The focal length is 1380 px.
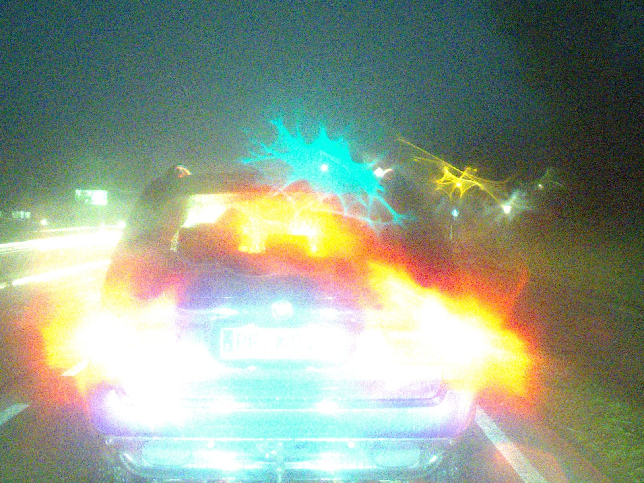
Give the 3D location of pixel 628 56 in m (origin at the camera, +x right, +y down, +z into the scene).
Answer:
(7.86, -4.69, 35.29)

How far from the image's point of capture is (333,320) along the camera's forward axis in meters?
5.88

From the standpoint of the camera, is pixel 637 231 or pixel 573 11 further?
pixel 573 11

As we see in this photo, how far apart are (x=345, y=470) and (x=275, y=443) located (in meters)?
0.33

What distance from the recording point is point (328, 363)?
5.81 meters

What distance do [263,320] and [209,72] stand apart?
1079 millimetres

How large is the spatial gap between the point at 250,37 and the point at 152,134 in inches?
23.0

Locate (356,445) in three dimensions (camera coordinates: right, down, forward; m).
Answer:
(0.14, 0.85, 5.76)

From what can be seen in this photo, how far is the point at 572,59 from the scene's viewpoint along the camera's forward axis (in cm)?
3975

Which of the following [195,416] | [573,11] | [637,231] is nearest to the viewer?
[195,416]

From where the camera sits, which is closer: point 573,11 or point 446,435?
point 446,435

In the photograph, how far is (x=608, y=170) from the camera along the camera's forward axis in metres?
40.4

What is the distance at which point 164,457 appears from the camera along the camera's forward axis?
5.83 metres

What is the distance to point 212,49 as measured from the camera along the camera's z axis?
5867 mm

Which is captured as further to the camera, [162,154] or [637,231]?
[637,231]

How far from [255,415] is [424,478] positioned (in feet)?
2.53

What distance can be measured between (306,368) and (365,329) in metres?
0.30

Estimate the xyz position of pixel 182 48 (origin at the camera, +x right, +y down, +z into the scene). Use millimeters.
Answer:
(-592, -811, 5837)

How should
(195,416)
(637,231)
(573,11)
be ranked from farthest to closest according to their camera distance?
(573,11)
(637,231)
(195,416)

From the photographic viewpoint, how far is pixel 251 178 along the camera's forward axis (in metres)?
5.96

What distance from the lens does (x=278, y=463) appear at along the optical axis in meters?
5.84

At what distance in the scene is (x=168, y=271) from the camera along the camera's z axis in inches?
232

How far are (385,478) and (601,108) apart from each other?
36.3m
